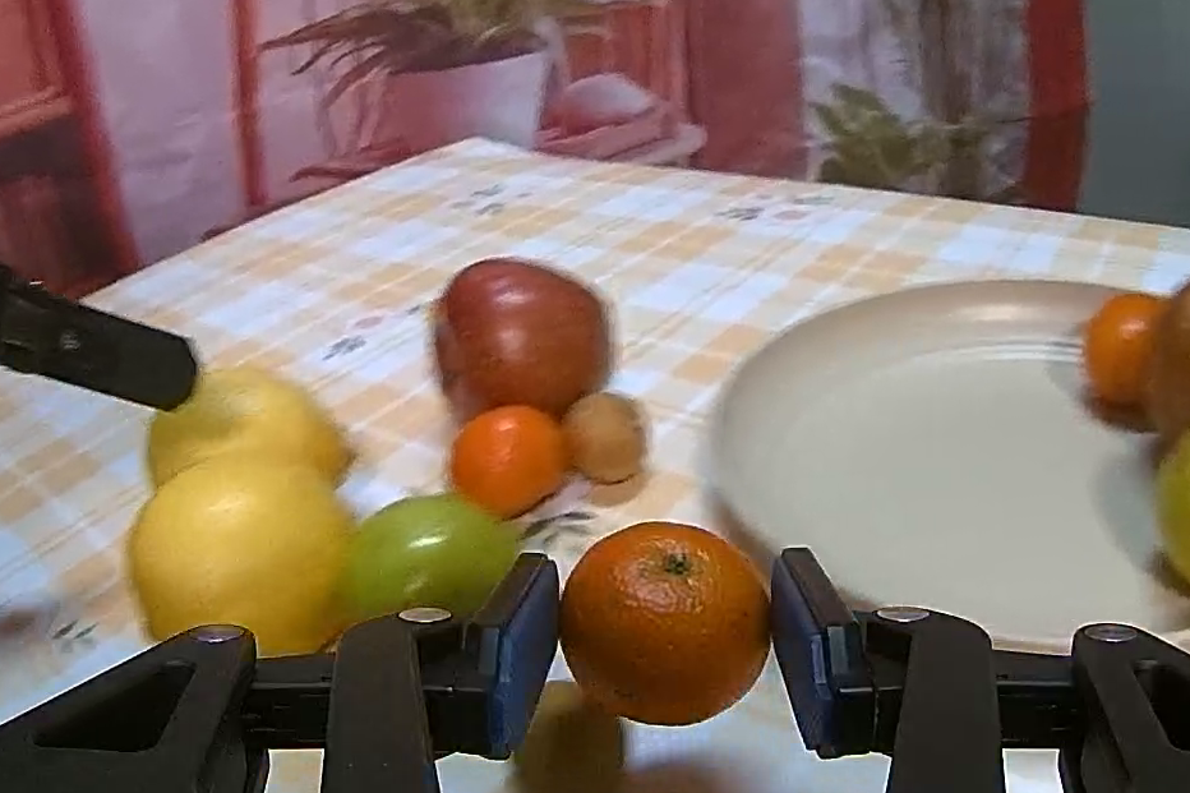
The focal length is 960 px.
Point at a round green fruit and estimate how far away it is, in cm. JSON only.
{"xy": [428, 553], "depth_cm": 20.1}
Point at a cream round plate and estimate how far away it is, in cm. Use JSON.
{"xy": [912, 464], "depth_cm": 27.5}
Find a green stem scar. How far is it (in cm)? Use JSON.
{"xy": [676, 563], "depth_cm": 13.4}
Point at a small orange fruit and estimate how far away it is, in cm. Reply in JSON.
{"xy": [1120, 350], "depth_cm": 27.7}
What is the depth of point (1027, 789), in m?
0.17
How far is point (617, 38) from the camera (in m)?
0.82
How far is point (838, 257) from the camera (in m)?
0.45
